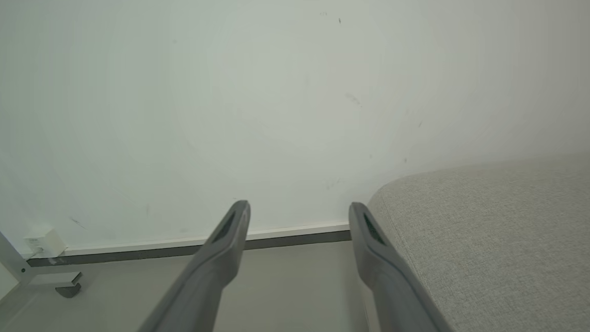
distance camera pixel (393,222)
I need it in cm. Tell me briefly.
Along the camera's viewing axis, pixel (393,222) is 35.6 centimeters out.
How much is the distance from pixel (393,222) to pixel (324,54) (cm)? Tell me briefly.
distance from pixel (393,222) to pixel (324,54) is roughly 40.4 centimeters
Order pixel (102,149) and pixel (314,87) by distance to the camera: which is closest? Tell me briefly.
Of pixel (102,149) and pixel (314,87), the camera is closer to pixel (314,87).
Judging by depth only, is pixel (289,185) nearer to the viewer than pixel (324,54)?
no
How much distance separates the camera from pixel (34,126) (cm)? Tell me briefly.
Relative to the camera, pixel (34,126) sits at a depth of 67.9 centimeters.
